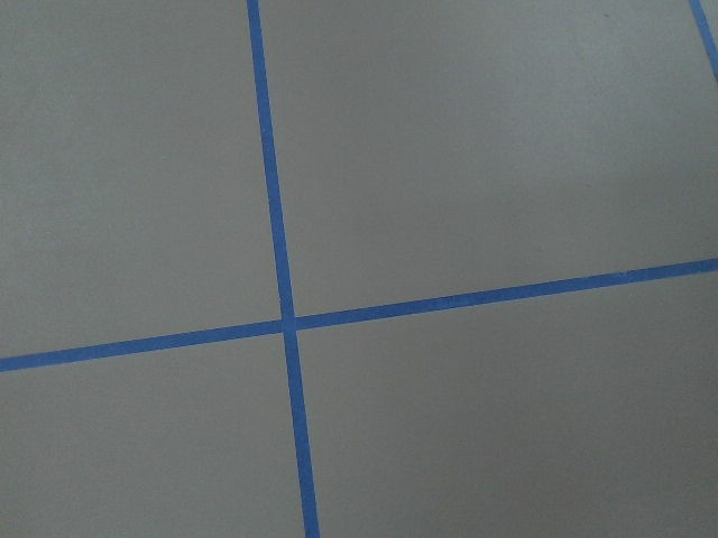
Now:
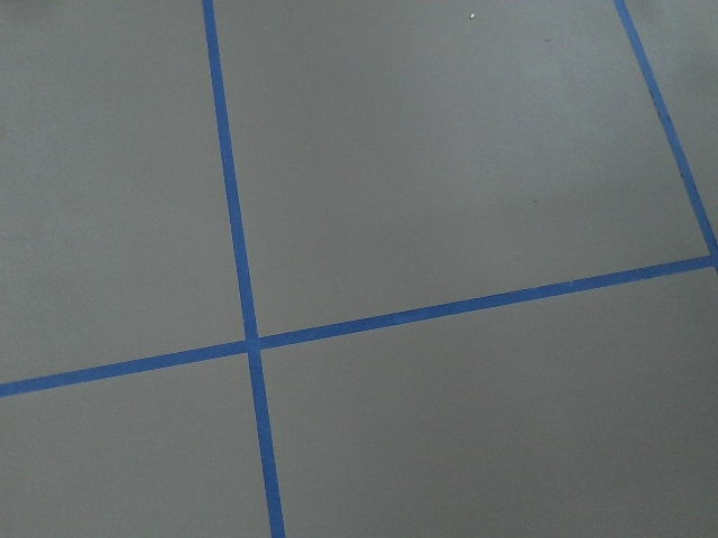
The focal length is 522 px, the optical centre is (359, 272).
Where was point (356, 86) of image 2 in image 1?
[403, 57]
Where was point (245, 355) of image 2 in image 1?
[280, 335]
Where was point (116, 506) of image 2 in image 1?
[144, 485]
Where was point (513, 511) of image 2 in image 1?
[555, 509]
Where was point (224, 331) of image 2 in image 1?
[260, 309]
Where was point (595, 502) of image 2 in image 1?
[641, 504]
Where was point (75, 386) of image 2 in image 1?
[104, 360]
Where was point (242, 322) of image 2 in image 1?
[279, 300]
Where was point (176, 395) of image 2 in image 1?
[208, 373]
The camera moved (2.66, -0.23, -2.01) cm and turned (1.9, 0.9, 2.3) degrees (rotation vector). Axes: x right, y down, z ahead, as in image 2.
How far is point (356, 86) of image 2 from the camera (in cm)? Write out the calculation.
Same point in image 1: (403, 57)
Lens distortion: small
With the camera's turn undone = (403, 57) rotated by (-1.9, -0.9, -2.3) degrees = (386, 76)
Parallax in x = 386 − 356 = 30 px
Pixels from centre = 386 − 359 = 27 px
Depth = (focal length × move right − pixels from centre × move ahead) / parallax = (522 × 2.66 − 27 × (-2.01)) / 30 = (1388.52 − (-54.27)) / 30 = 1442.79 / 30 = 48.1 cm
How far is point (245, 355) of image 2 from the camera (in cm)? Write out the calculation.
Same point in image 1: (280, 335)
Lens distortion: small
With the camera's turn undone = (280, 335) rotated by (-1.9, -0.9, -2.3) degrees = (274, 356)
Parallax in x = 274 − 245 = 29 px
Pixels from centre = 274 − 359 = -85 px
Depth = (focal length × move right − pixels from centre × move ahead) / parallax = (522 × 2.66 − (-85) × (-2.01)) / 29 = (1388.52 − 170.85) / 29 = 1217.67 / 29 = 42.0 cm
